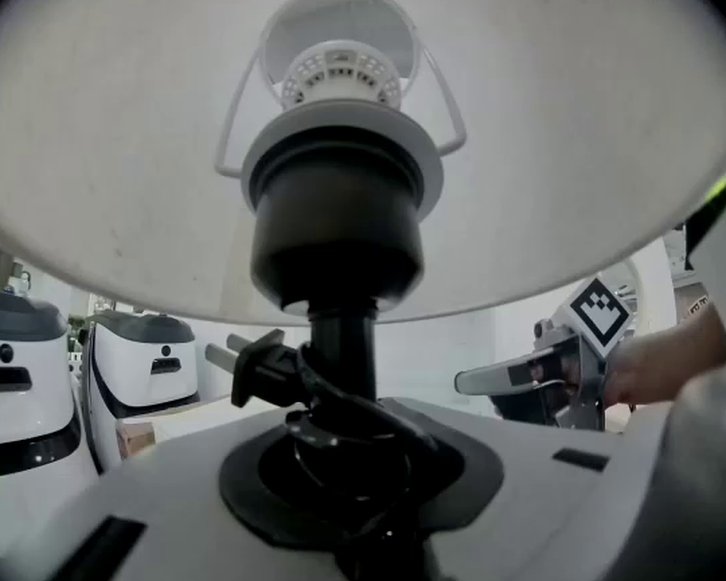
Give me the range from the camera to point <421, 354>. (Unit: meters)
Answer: ~0.860 meters
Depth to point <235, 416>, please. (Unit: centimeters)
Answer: ~55.6 centimeters
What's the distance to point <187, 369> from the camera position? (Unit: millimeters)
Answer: ~819 millimeters
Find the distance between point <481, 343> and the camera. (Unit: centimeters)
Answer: ~69.9 centimeters
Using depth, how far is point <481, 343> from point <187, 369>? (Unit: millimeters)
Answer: ~1404 millimeters
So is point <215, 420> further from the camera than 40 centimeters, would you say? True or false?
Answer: true
